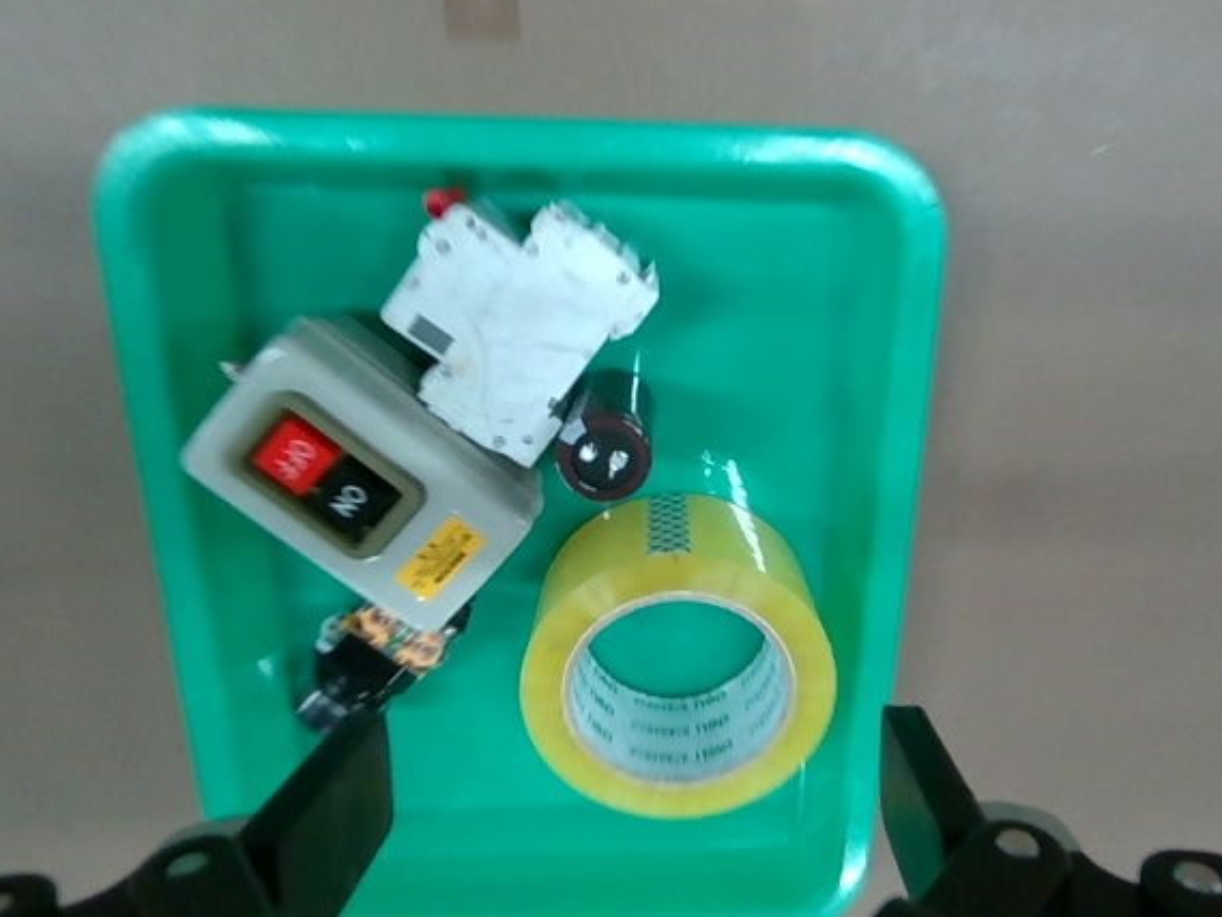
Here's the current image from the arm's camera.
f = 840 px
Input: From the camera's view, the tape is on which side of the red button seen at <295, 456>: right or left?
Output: Right.
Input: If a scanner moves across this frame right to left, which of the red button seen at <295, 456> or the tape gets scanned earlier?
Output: The tape.
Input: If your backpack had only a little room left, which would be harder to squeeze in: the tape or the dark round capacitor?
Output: The tape.
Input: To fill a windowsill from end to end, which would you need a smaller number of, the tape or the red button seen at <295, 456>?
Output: The tape.
